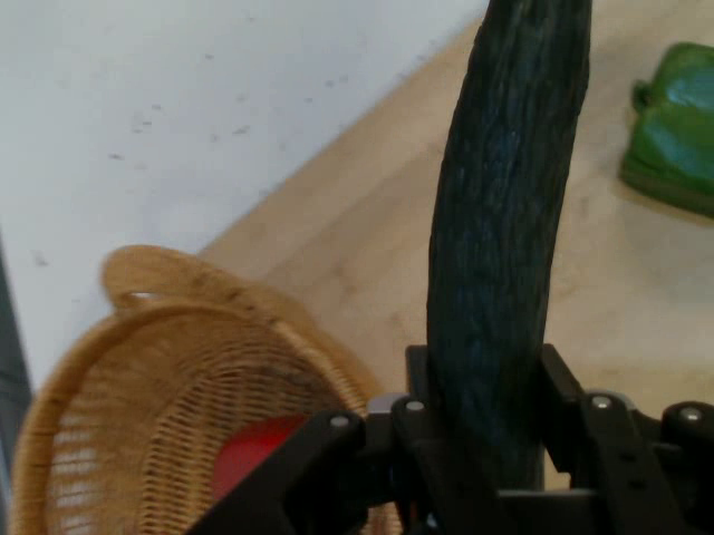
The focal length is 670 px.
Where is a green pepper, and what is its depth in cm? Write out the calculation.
Pixel: (667, 162)
Edge pixels: (667, 51), (667, 202)
Size in pixels = 202 − 51 = 151 px
Actual size ≈ 7.2 cm
Depth = focal length × actual size / size in pixels = 670 × 7.2 / 151 = 31.9 cm
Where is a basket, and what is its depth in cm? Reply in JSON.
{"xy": [204, 353], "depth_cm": 44.9}
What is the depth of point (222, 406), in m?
0.451
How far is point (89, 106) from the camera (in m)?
0.554
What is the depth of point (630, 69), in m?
0.373
